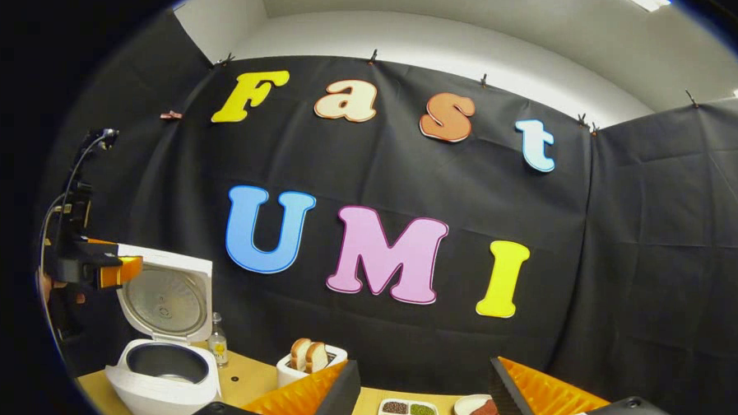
How much more distant from the viewpoint is point (x=226, y=277) than the small bottle located at (x=218, y=341), in m? A rough figure will do. Answer in a sentence. -> How much farther point (x=226, y=277) is than the small bottle located at (x=218, y=341) from the camera: 0.23 m.
please estimate depth for point (x=312, y=263)
(Unit: m) A rough figure will do. Answer in a sentence. -> Looking through the camera, point (x=312, y=263) is about 0.81 m away.
How far is point (x=402, y=81) from where the picture was taken, in m? A rough figure will do. Answer in a sentence. -> The distance from the camera to point (x=402, y=81) is 0.98 m.
Identify the one closer to the camera: point (x=637, y=277) or point (x=403, y=90). Answer in a sentence. -> The nearer to the camera, of point (x=637, y=277) and point (x=403, y=90), is point (x=637, y=277).
Taking 2 m as the threshold, is point (x=253, y=144) beyond it from the camera? Yes or no? -> no
Find the depth of point (x=587, y=179). (Unit: m) A rough figure will do. Answer in a sentence. -> The depth at point (x=587, y=179) is 0.88 m.
